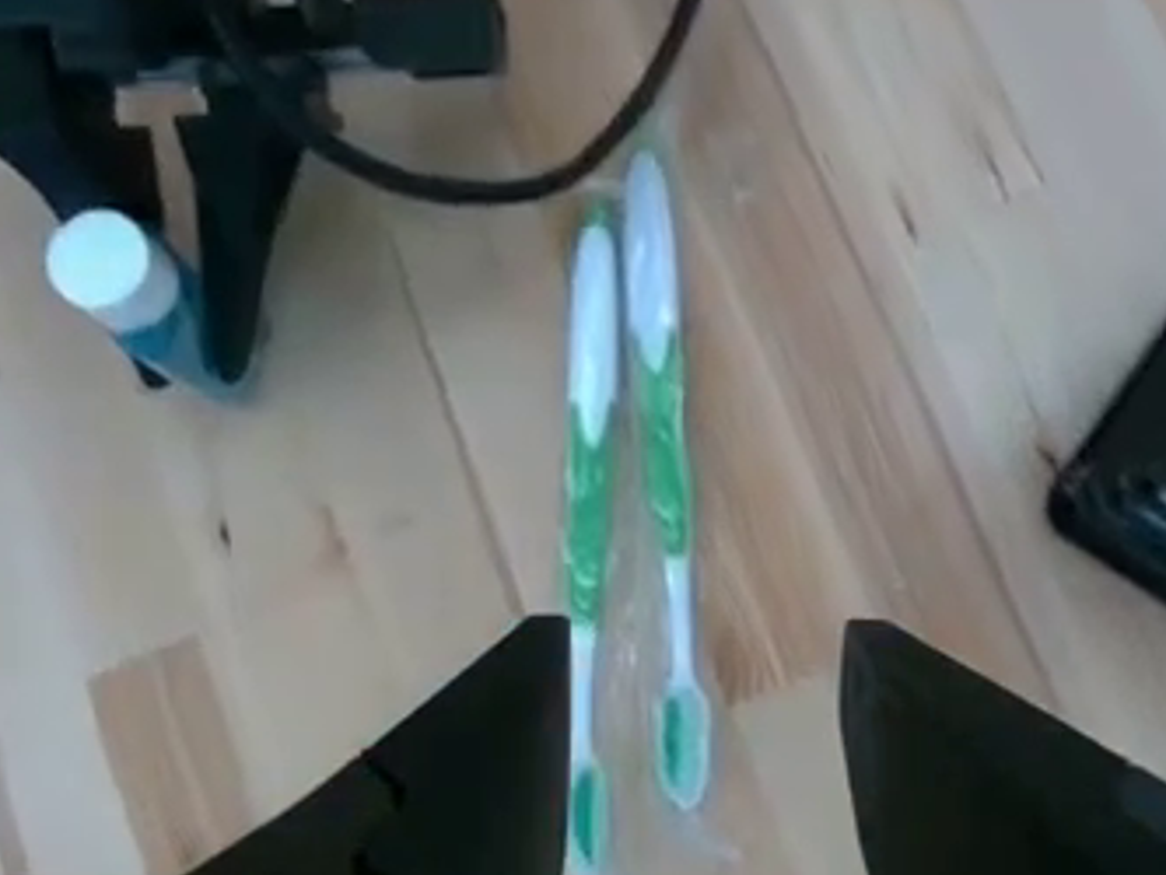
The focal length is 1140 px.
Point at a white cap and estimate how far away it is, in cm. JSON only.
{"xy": [113, 271], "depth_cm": 25.1}
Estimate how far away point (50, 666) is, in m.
0.34
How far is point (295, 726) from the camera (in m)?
0.33
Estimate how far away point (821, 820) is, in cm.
29.8
